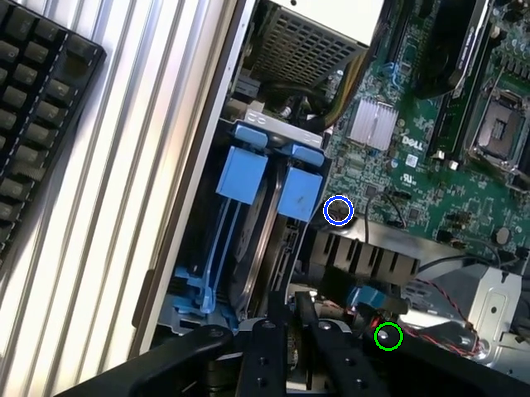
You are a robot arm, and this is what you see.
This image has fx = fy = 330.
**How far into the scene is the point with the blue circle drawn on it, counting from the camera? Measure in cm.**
Maybe 33.3cm.

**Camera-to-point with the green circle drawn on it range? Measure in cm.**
I'd estimate 9.8cm.

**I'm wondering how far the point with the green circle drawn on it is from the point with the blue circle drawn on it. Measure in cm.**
I'd say 24.0cm.

